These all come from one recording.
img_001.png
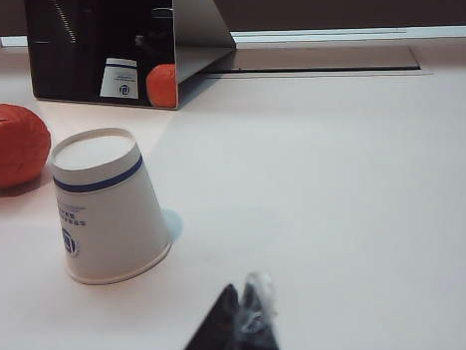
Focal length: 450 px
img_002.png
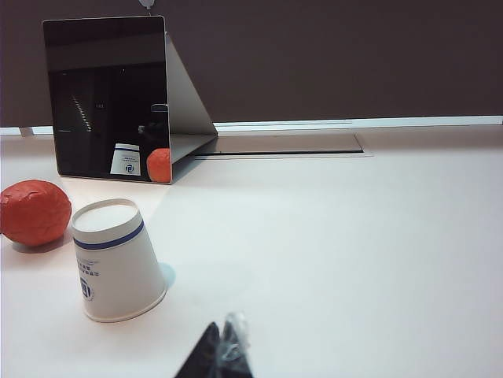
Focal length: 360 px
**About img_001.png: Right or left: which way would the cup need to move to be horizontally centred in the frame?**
Right.

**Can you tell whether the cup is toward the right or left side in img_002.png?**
Left.

